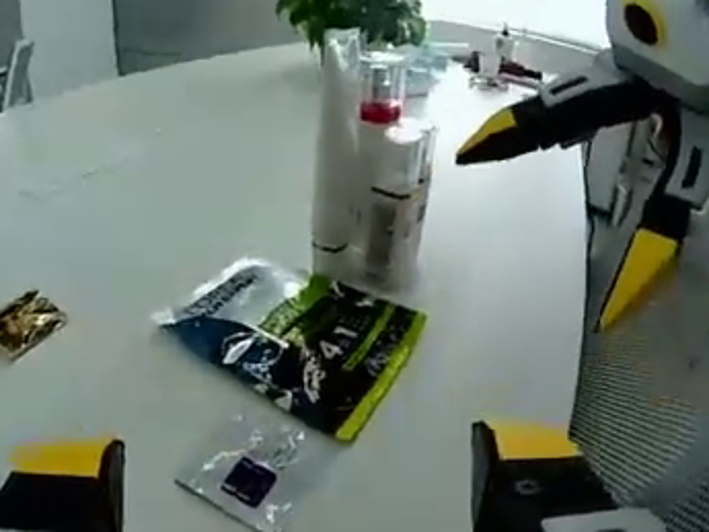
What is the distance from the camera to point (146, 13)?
9.303 feet

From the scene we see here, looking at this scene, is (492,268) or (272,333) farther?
(492,268)

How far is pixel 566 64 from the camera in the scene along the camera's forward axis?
1.97 metres

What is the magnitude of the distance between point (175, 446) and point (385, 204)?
0.680 ft

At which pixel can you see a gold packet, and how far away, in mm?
(21, 323), 257 mm

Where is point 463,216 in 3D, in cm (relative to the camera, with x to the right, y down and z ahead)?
(11.9, -5.1, 45.9)

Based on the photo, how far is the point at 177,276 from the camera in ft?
1.09

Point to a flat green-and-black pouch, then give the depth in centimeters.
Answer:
(301, 335), 28.8 centimeters

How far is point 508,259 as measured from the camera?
0.40 m

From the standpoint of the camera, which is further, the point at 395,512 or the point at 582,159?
the point at 582,159

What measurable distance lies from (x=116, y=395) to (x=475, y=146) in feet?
0.88

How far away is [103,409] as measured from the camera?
21.9 cm

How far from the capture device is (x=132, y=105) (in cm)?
75.6

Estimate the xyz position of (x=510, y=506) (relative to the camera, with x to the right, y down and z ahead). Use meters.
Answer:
(0.032, 0.047, 0.073)

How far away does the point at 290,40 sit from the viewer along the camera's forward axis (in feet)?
8.42

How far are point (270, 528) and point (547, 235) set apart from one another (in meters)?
0.40

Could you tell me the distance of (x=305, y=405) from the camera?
0.799 feet

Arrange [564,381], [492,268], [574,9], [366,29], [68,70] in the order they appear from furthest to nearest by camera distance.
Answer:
[68,70] > [574,9] > [366,29] > [492,268] > [564,381]

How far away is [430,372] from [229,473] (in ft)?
0.46

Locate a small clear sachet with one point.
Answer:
(253,475)
